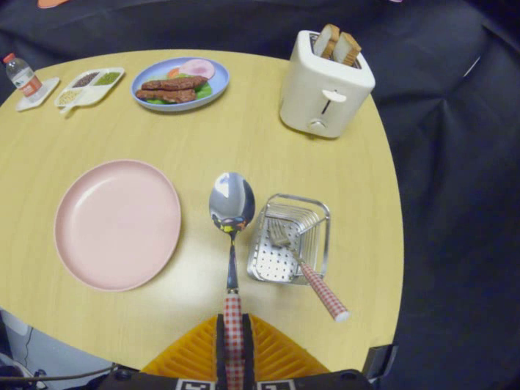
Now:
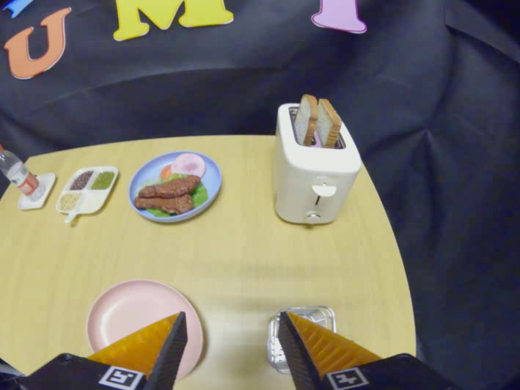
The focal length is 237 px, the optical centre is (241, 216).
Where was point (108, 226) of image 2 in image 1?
[104, 116]
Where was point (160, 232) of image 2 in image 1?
[156, 120]
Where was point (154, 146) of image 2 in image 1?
[166, 53]
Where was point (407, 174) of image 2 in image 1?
[413, 134]
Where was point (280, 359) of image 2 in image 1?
[262, 264]
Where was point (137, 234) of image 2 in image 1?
[132, 122]
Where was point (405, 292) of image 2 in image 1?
[398, 226]
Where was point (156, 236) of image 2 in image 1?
[151, 124]
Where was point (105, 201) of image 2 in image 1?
[105, 94]
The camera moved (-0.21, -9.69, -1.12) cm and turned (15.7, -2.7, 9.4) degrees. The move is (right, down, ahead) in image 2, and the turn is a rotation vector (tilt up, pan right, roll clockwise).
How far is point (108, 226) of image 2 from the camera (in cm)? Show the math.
Same point in image 1: (104, 116)
Lens distortion: too large to triangulate
Depth by eye ~ 44.5 cm
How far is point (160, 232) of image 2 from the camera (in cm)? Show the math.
Same point in image 1: (156, 120)
Lens distortion: too large to triangulate
Depth by eye ~ 44.1 cm
